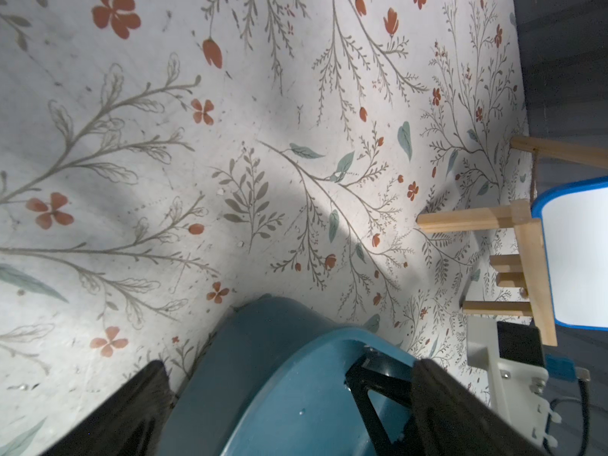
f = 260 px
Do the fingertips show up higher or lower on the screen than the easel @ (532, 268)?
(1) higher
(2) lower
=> 2
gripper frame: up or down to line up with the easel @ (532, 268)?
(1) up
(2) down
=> 2
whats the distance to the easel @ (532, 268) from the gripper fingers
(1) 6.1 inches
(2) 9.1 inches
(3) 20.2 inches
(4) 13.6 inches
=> 2
